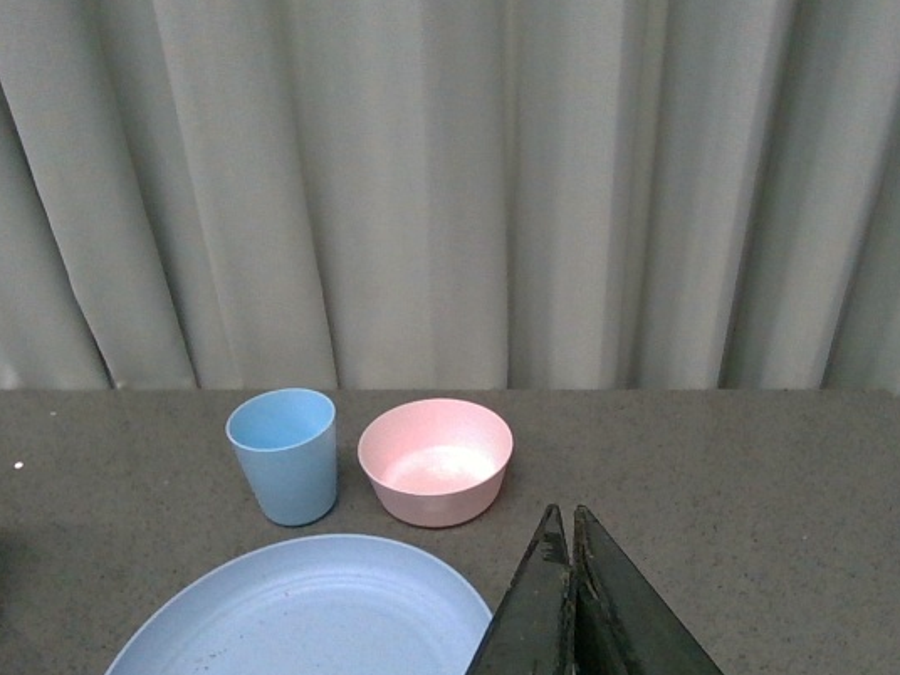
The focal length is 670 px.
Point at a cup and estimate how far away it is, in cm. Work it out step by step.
Position in the image: (282, 432)
Opposite edges: (280, 390), (284, 524)
Size in the image = √((284 − 280)² + (524 − 390)²) = 134 px
Actual size ≈ 10.4 cm
Depth = focal length × actual size / size in the image = 670 × 10.4 / 134 = 52.0 cm
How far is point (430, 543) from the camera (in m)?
0.496
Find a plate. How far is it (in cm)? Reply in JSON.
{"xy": [316, 650], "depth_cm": 41.0}
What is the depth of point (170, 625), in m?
0.404
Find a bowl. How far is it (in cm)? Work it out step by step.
Position in the image: (435, 455)
Opposite edges: (360, 462), (506, 462)
Size in the image = 506 − 360 = 146 px
Actual size ≈ 11.6 cm
Depth = focal length × actual size / size in the image = 670 × 11.6 / 146 = 53.2 cm
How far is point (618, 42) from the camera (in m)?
0.515
